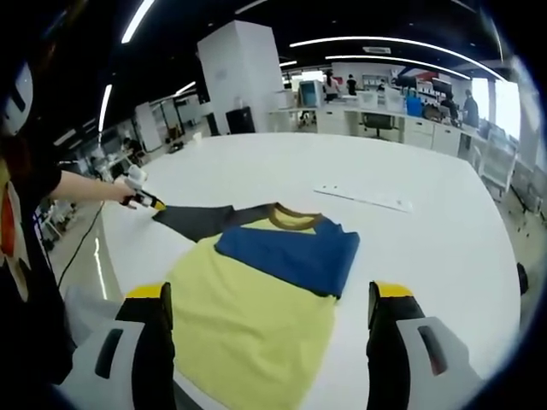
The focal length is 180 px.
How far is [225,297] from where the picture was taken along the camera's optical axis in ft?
0.96

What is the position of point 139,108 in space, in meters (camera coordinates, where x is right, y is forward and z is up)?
(-4.110, 3.982, 3.082)

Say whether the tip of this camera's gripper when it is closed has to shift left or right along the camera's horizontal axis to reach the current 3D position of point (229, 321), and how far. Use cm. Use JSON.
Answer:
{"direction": "left", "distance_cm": 7.8}

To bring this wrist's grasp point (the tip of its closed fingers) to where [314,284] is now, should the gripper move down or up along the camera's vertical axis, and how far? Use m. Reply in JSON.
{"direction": "down", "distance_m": 0.078}

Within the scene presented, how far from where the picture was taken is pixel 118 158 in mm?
3725

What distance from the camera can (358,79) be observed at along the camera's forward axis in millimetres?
4911

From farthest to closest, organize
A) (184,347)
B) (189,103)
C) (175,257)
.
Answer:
(189,103) > (175,257) > (184,347)

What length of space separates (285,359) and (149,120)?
6495 mm

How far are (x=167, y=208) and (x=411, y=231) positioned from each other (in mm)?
772

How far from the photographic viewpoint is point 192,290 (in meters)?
0.31

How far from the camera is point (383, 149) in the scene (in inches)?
27.78

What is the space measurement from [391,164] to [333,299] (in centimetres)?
58.6

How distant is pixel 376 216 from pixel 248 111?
2.75 meters

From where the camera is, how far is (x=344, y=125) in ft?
6.71

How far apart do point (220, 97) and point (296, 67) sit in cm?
415.7

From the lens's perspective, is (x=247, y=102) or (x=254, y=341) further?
(x=247, y=102)

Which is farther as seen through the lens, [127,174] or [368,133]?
[368,133]

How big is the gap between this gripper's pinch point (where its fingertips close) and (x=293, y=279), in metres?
0.19

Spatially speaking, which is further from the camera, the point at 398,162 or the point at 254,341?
the point at 398,162

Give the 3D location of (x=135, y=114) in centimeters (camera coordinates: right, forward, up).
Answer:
(-421.3, 395.2, 287.2)

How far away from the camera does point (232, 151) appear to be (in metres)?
1.01

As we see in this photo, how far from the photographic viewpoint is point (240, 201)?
1.806 feet

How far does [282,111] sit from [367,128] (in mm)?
1656

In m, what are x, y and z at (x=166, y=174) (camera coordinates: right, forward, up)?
(-0.627, 0.957, 0.187)

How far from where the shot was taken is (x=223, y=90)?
264.2 cm

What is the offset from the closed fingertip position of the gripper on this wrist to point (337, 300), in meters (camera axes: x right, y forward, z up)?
(0.097, 0.122, -0.098)

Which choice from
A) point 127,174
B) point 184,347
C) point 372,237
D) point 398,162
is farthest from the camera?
point 398,162
